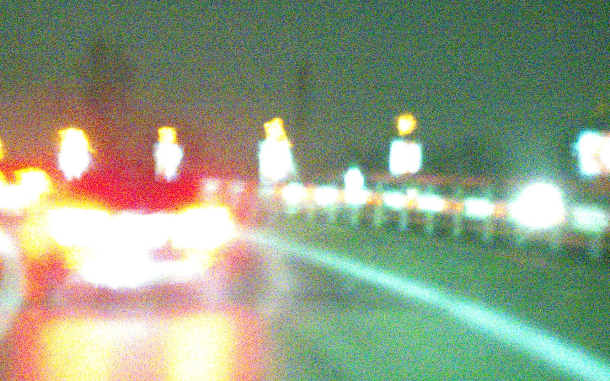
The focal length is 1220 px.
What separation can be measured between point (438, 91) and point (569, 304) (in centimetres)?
1296

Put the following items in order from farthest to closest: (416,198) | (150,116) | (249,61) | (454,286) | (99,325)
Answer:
(150,116) > (249,61) > (416,198) > (454,286) > (99,325)

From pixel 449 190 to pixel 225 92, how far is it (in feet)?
38.1

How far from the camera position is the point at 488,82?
2480 centimetres

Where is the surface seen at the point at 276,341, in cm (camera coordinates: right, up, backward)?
(-23, -120, -977)

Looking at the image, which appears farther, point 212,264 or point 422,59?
point 422,59

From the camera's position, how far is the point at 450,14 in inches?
970

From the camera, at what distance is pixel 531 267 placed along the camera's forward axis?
1624 cm

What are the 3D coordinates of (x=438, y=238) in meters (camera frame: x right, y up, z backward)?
(2.37, -0.85, -21.65)

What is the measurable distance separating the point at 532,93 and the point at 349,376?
9.99 meters

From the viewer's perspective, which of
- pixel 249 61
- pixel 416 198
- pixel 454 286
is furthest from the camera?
pixel 249 61

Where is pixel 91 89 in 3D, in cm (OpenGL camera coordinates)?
(-813, 381, -4634)

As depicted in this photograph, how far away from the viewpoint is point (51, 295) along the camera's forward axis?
11.7 meters

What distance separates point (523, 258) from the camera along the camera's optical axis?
17383 millimetres

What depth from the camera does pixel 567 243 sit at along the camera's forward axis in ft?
61.5

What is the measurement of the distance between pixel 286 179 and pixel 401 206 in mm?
7866

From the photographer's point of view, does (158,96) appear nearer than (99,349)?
No

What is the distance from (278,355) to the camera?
29.7 ft

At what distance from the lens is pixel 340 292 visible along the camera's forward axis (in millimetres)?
13485

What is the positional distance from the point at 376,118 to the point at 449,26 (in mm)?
2383

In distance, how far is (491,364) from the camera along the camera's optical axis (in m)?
8.79

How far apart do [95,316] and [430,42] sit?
1465cm
